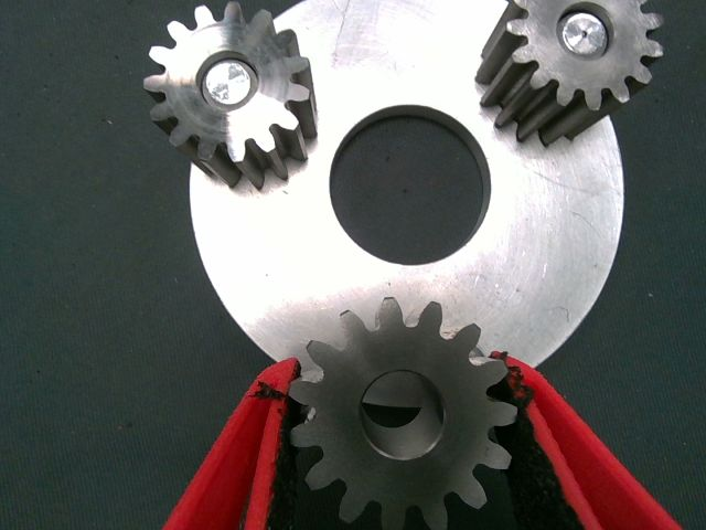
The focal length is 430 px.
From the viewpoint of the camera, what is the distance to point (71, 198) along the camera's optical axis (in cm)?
13.4

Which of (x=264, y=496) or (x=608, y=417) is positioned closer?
(x=264, y=496)

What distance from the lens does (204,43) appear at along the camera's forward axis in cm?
10.5

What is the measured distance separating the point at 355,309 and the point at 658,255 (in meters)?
0.101

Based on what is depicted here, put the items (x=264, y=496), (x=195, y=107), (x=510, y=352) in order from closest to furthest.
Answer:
(x=264, y=496) → (x=195, y=107) → (x=510, y=352)

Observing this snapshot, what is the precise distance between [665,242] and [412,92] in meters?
0.096

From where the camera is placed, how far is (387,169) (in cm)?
13.6

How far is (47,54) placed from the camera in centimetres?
13.7

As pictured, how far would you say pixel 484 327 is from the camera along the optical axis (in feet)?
0.421

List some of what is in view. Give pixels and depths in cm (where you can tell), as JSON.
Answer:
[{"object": "round metal plate", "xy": [551, 254], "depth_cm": 13.0}, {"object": "smaller gear", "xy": [402, 426]}]

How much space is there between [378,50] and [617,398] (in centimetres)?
13.4

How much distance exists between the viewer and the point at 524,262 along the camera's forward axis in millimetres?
129

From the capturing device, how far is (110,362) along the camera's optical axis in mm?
132

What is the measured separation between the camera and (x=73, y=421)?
0.427 feet

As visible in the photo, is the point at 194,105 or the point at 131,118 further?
the point at 131,118

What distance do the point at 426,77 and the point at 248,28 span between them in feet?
0.182

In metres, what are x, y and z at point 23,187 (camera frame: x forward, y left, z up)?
(0.134, 0.107, 0.023)

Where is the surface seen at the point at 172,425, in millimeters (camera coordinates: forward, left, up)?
(131, 58, -52)
